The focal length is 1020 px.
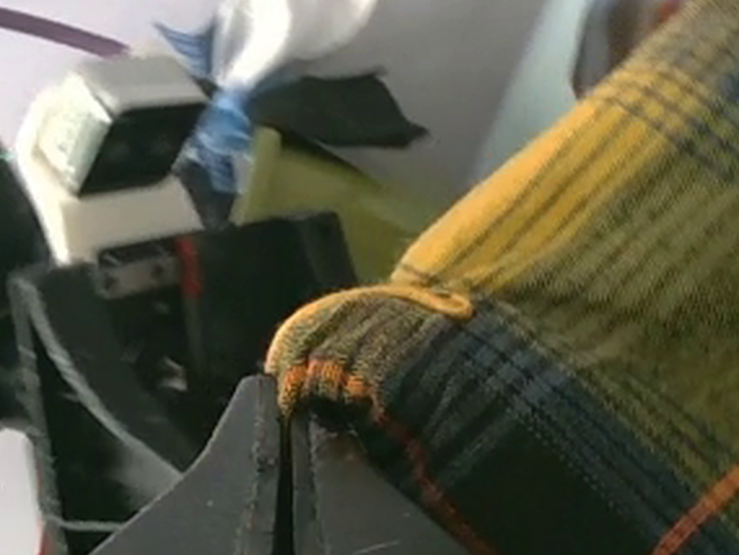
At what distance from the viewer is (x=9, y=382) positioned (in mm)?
378

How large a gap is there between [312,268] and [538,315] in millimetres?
218

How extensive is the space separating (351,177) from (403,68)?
232 millimetres

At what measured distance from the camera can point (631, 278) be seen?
15.7 centimetres

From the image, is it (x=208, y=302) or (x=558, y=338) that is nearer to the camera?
(x=558, y=338)

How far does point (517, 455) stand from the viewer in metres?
0.14

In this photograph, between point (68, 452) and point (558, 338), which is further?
point (68, 452)

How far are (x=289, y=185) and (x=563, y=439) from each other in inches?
13.97

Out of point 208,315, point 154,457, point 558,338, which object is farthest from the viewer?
point 208,315

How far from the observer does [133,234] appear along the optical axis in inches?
13.27

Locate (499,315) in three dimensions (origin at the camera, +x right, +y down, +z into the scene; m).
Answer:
(0.018, 0.005, 0.146)

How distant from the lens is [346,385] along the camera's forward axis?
134mm

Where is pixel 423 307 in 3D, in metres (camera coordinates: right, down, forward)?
(0.007, 0.004, 0.145)

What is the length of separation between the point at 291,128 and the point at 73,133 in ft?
0.68

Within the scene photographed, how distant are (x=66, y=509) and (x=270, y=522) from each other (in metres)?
0.22

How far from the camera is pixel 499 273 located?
0.508 ft

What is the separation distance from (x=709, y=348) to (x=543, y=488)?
0.125 ft

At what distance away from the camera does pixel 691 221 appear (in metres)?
0.16

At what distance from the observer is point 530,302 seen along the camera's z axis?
152mm

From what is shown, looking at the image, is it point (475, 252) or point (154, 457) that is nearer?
point (475, 252)

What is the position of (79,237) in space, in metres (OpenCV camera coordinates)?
(-0.095, -0.014, 0.325)

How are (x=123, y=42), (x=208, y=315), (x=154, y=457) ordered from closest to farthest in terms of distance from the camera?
(x=154, y=457) → (x=208, y=315) → (x=123, y=42)

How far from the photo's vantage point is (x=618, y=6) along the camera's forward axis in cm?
48.4
